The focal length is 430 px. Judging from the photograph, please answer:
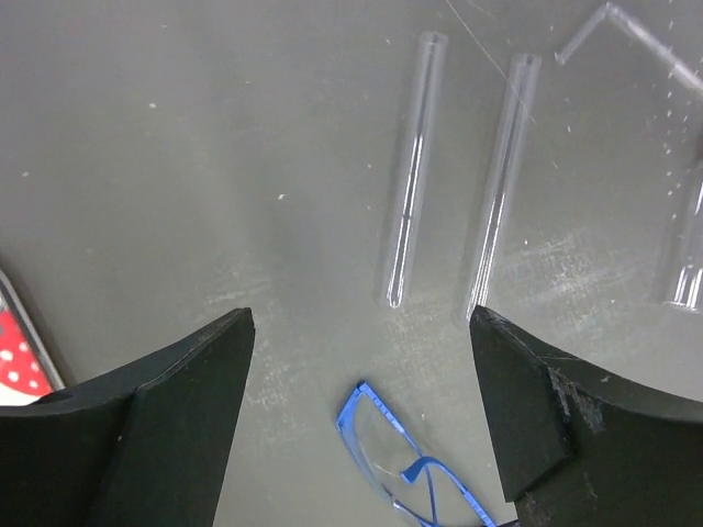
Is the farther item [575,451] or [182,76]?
[182,76]

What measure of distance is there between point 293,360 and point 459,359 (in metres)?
0.118

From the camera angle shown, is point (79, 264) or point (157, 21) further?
point (79, 264)

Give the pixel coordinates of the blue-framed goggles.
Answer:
[409,475]

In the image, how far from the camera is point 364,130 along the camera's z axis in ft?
0.937

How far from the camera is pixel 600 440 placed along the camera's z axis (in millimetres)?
67

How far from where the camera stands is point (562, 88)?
276 millimetres

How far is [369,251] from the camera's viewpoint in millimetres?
295

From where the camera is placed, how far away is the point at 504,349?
0.112m

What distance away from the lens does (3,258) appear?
0.307 metres

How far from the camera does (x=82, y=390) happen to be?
0.080 m

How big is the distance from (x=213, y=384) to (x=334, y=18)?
255 millimetres

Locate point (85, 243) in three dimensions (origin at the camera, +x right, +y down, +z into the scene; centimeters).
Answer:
(-19.4, -1.5, 30.3)

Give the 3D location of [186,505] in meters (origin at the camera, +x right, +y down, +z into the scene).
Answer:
(-0.038, 0.054, 0.094)

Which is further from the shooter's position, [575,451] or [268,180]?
[268,180]

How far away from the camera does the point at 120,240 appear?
0.302m

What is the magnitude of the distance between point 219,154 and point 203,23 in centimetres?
8.5

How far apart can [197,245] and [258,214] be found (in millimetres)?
49
